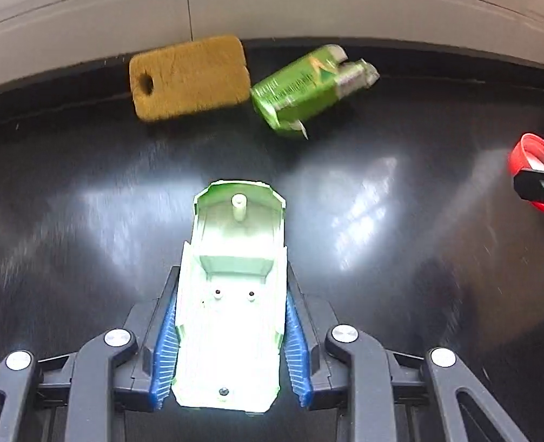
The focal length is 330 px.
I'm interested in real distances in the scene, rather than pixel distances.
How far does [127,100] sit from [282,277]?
27.6 cm

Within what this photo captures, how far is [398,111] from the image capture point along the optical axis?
310 millimetres

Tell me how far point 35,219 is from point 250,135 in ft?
0.633

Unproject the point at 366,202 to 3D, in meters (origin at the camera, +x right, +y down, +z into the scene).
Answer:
(0.072, -0.013, 0.245)

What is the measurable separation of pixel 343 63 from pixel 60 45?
27.9cm

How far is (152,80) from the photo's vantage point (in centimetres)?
25.5

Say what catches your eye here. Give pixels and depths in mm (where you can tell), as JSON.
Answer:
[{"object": "pale green toy car shell", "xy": [234, 267], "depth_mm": 112}, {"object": "red lid", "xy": [537, 164]}, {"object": "yellow sponge", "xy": [190, 78], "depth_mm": 255}, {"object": "black counter", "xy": [8, 230], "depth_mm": 206}, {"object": "crushed green drink carton", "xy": [304, 87], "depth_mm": 251}]

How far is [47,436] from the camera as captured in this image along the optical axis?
0.173ft

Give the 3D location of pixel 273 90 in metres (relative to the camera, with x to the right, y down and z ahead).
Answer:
(0.003, -0.108, 0.263)

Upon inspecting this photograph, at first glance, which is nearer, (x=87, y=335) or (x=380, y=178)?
(x=87, y=335)

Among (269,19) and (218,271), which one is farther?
(269,19)

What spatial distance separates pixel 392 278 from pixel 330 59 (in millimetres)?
205

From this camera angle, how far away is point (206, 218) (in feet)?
0.390

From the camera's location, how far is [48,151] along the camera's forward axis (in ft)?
0.828

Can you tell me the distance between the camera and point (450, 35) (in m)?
0.323

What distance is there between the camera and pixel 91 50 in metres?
0.259

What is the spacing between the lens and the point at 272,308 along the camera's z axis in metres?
0.102

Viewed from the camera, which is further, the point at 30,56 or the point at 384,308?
the point at 30,56
